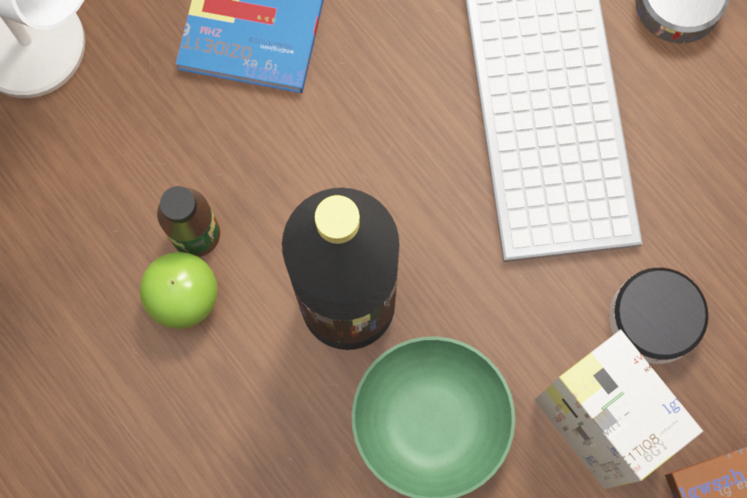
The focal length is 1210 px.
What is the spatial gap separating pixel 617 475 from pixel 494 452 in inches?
4.76

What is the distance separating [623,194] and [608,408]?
0.263 m

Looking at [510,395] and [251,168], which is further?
[251,168]

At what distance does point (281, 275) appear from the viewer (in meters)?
1.138

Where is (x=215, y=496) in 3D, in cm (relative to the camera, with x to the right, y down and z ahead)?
(-14.2, 22.2, 109.0)

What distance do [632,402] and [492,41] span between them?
40.1cm

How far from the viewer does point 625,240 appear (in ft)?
3.706

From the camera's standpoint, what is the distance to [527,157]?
1146 mm

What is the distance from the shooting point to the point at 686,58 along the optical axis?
1187mm

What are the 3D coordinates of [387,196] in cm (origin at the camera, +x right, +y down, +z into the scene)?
(1.3, -5.0, 115.5)

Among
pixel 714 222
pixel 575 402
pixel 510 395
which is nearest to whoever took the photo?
pixel 575 402

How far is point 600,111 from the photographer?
1156mm

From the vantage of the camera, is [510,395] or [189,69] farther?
[189,69]

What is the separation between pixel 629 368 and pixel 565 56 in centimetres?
35.3

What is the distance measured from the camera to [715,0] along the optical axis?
1.163 m

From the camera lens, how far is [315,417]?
1.106 m

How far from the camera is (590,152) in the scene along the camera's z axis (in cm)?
114.7

